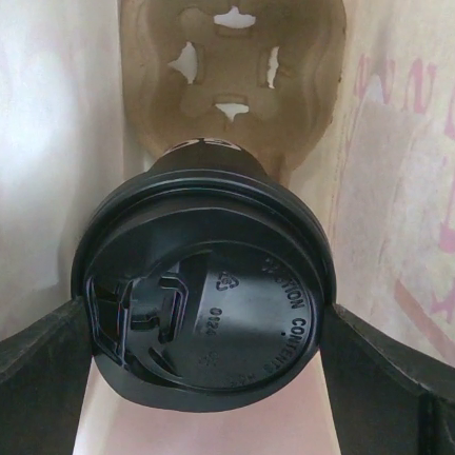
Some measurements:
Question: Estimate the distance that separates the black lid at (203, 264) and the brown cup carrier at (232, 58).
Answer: approximately 11.9 cm

